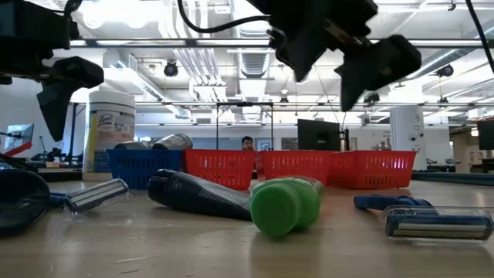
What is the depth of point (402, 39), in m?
0.236
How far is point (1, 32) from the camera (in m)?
0.238
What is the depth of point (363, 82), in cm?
21.5
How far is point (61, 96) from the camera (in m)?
0.308
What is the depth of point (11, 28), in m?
0.231
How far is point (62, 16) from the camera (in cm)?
26.5
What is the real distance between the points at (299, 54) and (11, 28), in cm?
26.2
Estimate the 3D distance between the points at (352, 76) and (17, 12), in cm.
31.3
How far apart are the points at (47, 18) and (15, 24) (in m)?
0.028
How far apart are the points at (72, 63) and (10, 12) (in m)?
0.092
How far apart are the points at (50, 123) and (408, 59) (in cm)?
40.2
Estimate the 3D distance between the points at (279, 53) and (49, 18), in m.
0.241
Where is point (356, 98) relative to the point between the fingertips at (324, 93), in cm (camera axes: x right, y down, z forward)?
2.9, 0.3, 0.7
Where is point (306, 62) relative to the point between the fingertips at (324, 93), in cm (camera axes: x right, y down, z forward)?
-1.9, -2.1, -1.5
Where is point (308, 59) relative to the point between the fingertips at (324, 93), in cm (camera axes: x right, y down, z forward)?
-1.7, -2.4, -1.3
